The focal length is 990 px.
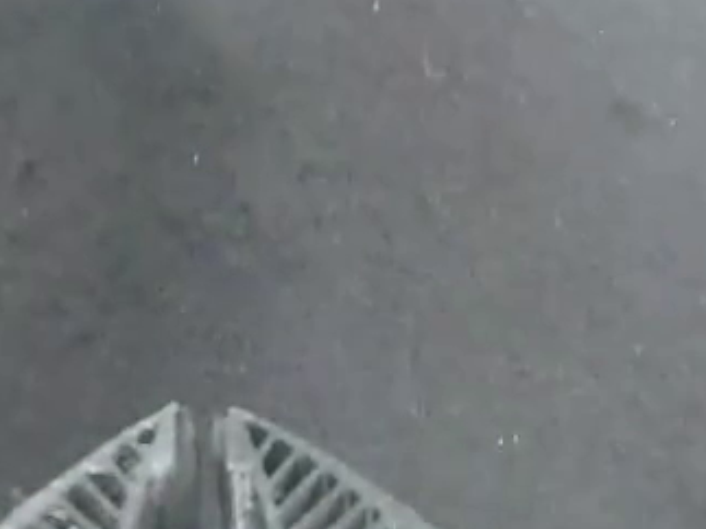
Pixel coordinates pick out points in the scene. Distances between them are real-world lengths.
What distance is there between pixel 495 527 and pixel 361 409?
0.04 meters

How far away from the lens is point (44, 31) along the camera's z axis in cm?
22.8

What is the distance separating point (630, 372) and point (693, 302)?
0.091 ft

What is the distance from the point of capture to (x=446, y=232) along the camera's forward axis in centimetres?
23.1

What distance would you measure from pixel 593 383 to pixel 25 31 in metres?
0.15

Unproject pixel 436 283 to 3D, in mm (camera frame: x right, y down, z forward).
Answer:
(19, 4, 224)

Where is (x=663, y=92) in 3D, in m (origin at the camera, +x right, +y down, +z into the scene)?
(0.082, -0.045, 0.271)

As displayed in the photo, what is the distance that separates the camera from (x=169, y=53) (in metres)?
0.23

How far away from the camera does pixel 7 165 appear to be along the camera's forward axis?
209 millimetres

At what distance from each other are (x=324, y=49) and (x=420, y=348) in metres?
0.08

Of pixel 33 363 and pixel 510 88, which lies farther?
pixel 510 88

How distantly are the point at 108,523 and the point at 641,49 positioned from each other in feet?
0.71

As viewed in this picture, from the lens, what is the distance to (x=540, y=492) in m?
0.21

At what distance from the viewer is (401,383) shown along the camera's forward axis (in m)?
0.21

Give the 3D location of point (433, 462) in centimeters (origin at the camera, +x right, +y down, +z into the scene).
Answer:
(1.6, 4.0, 20.2)

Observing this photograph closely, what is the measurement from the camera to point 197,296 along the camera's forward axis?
0.21 metres

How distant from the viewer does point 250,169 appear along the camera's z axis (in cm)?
22.5

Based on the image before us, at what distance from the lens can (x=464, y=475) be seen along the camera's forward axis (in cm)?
20.3

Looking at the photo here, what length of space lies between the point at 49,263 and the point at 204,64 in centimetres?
6.5
